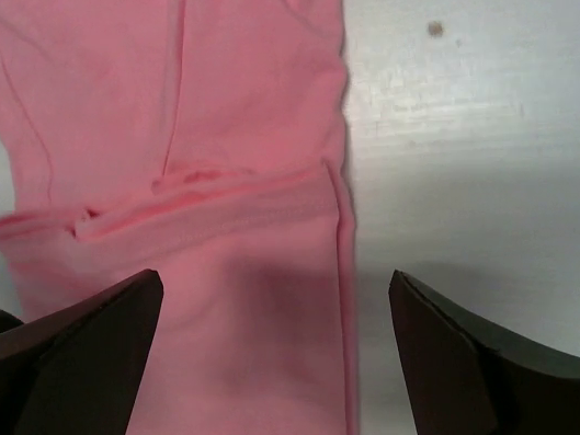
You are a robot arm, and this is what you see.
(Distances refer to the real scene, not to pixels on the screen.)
A straight line from the spot at [296, 282] to the spot at [458, 168] would be 0.092 m long.
The distance from the camera to the spot at [334, 330] comes out to 0.209 m.
In camera coordinates, the spot at [296, 282] has a depth of 0.213 m.
Taking depth into account, the spot at [408, 298] and the spot at [334, 330] are 0.087 m apart.
